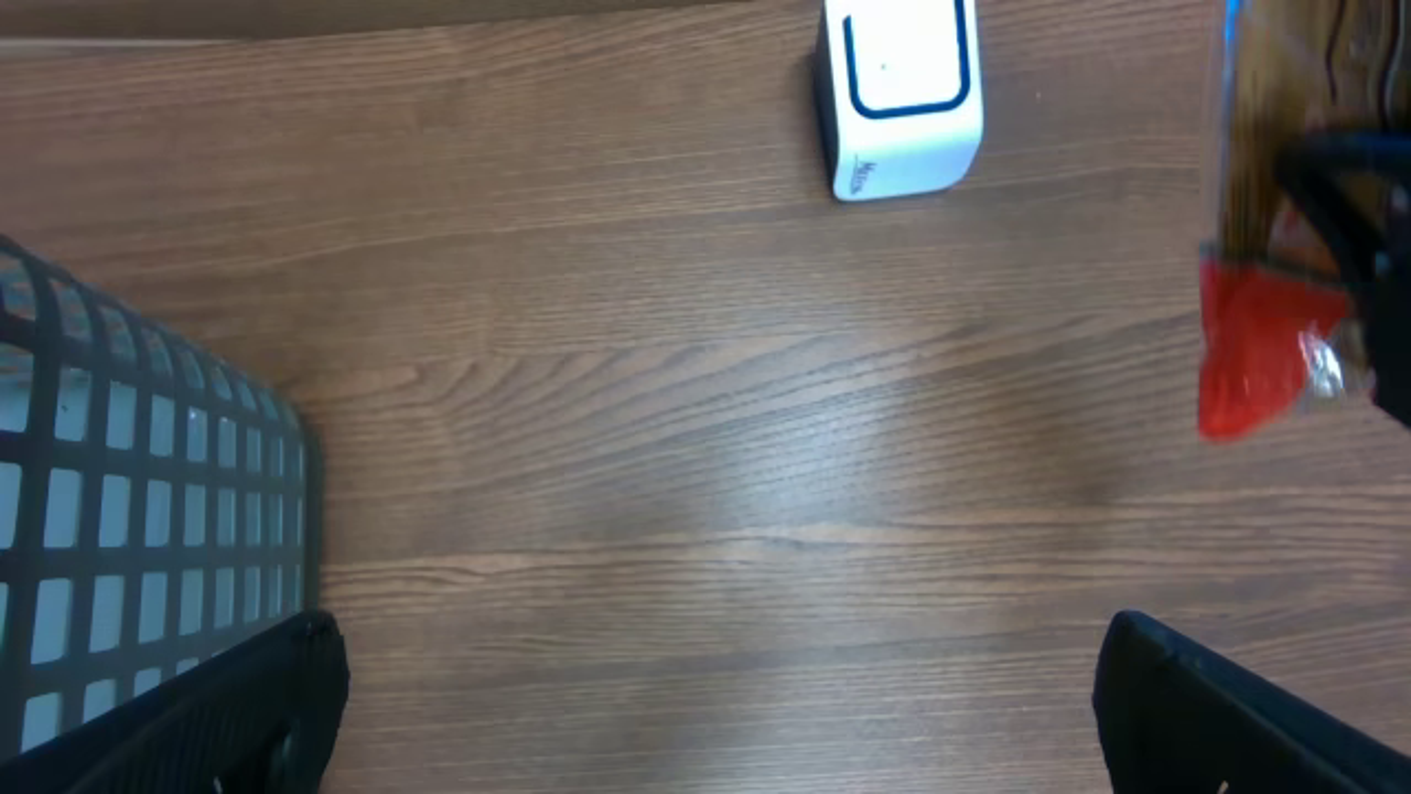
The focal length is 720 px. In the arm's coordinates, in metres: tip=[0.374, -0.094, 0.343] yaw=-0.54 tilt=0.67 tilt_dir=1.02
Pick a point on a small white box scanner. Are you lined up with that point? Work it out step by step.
Small white box scanner: at (898, 45)
Where the gripper would land, going straight down: (702, 578)
Error right in the picture ≈ 0.112 m
Error up in the picture ≈ 0.312 m
Picture right, in the arm's axes = (cos(yaw), sin(yaw)) = (cos(-0.54), sin(-0.54)) = (0.858, -0.514)
Picture up, in the arm's axes = (-sin(yaw), cos(yaw)) = (0.514, 0.858)
Move = error right × picture right + error up × picture up = 0.112 × (0.858, -0.514) + 0.312 × (0.514, 0.858) = (0.256, 0.210) m
New position = tip + move = (0.374, -0.094) + (0.256, 0.210) = (0.630, 0.116) m
Length of the move = √(0.256² + 0.210²) = 0.331 m
Lined up (within 0.02 m)? 0.331 ≥ 0.02, so no
